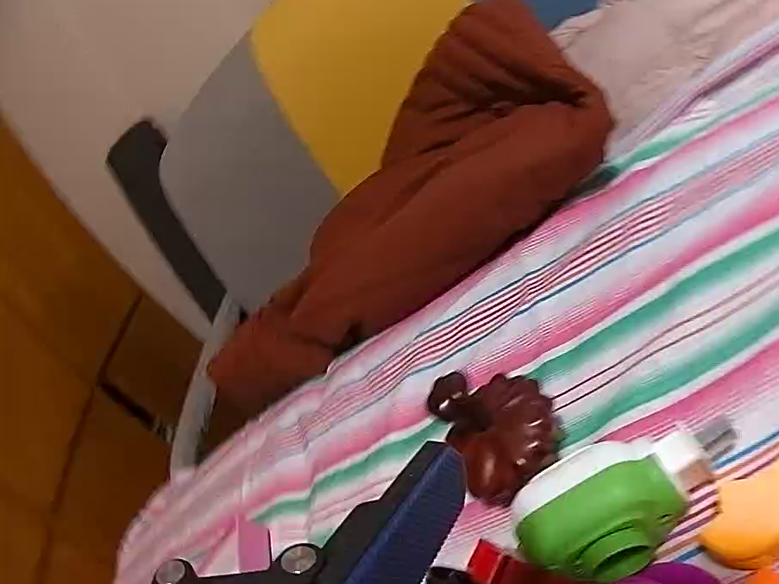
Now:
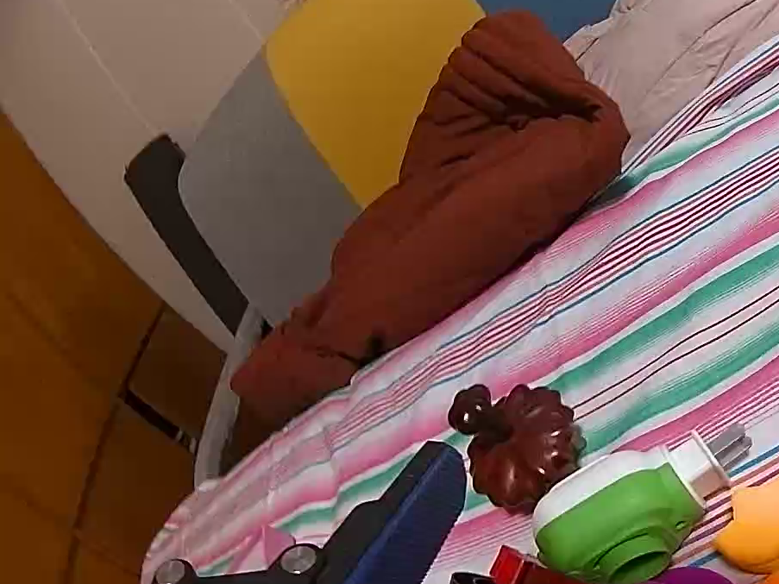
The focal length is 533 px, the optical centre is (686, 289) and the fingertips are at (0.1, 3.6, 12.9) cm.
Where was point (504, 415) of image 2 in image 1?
[482, 404]
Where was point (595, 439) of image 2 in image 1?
[577, 430]
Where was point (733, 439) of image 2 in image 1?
[719, 431]
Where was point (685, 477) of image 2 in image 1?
[669, 469]
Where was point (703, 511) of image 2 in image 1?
[687, 504]
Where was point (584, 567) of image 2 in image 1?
[565, 561]
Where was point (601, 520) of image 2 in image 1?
[583, 513]
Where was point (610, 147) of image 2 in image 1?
[595, 135]
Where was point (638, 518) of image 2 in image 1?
[621, 510]
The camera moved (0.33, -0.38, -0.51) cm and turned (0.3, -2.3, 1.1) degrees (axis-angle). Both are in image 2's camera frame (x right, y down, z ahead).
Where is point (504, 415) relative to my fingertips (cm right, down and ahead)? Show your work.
Same point in image 1: (482, 404)
Lens distortion: too large to triangulate
Estimated depth ≈ 23.6 cm
Right of the camera ≈ -8.6 cm
Down from the camera ≈ 5.9 cm
From the fingertips = (right, down, depth) - fingertips = (-8.6, 5.9, 23.6) - (0.1, 3.6, 12.9) = (-8.7, 2.3, 10.7) cm
Between the fingers? no
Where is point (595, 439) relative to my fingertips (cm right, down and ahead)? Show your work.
Same point in image 1: (577, 430)
Lens distortion: small
Corrected for the turn = (577, 430) rotated by (-0.3, 2.3, -1.1) degrees = (602, 434)
Disparity in x = 602 - 595 = 7 px, too small to triangulate
Estimated depth ≈ 25.4 cm
Right of the camera ≈ -4.5 cm
Down from the camera ≈ 7.4 cm
From the fingertips = (right, down, depth) - fingertips = (-4.5, 7.4, 25.4) - (0.1, 3.6, 12.9) = (-4.6, 3.8, 12.5) cm
Between the fingers? no
